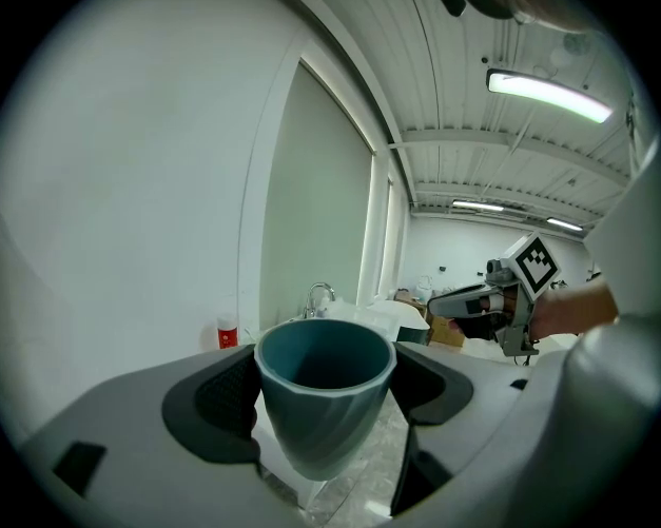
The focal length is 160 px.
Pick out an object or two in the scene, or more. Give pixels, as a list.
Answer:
- teal ribbed plastic cup (325, 418)

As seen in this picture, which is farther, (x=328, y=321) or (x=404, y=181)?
(x=404, y=181)

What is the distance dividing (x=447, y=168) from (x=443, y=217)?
5.878 feet

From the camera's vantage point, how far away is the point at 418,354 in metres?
0.069

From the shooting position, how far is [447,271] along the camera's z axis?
3.686 metres

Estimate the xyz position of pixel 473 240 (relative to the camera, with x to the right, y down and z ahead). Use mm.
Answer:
(3749, -624, 3320)

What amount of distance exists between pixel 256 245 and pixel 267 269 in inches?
9.75

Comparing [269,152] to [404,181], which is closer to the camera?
[269,152]

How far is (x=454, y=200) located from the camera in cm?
289.4

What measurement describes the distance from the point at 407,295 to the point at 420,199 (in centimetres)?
266.9

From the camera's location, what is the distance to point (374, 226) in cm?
189.7

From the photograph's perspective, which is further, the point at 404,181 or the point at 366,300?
the point at 404,181

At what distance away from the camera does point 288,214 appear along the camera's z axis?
0.843m

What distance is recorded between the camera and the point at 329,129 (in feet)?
3.373

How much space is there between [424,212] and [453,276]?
1.904 metres

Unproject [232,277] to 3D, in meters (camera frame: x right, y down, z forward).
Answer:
(-0.329, 0.045, 0.484)

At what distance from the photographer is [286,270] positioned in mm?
889

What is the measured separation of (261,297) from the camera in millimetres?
762
